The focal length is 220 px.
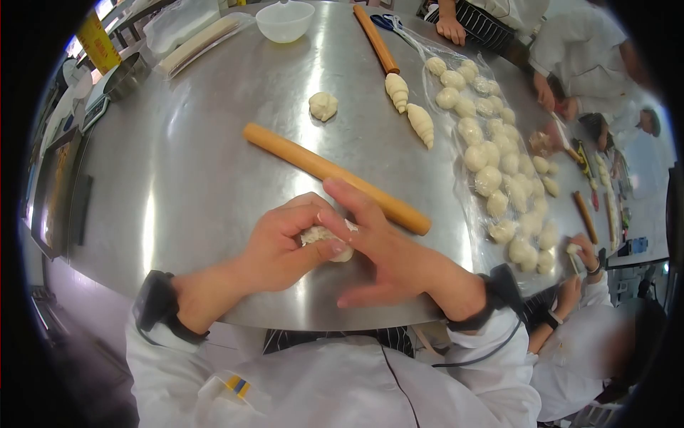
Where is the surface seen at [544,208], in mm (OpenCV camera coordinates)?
(428, -20, 340)

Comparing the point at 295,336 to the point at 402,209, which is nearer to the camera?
the point at 402,209

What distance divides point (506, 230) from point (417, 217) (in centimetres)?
19.1

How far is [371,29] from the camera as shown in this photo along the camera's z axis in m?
0.35

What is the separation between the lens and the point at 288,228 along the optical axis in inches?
7.41

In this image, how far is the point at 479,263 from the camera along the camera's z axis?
0.33 m

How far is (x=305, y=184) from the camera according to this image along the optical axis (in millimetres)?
292

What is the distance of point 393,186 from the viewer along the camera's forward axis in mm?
312

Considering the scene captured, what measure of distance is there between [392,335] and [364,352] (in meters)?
0.17

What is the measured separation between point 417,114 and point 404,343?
48.7cm

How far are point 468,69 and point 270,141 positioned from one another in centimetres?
47.2

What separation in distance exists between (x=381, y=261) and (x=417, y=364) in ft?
0.61

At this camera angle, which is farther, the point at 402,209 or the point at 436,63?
the point at 436,63

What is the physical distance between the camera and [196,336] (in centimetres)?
18.9

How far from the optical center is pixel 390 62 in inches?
13.37

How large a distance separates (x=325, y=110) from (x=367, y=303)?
0.27 meters

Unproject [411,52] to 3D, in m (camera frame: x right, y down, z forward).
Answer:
(0.140, -0.380, 0.383)

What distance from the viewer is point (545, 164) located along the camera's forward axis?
0.38 m

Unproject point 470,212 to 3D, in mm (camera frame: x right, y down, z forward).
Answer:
(201, -8, 327)

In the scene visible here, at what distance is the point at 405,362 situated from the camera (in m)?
0.26
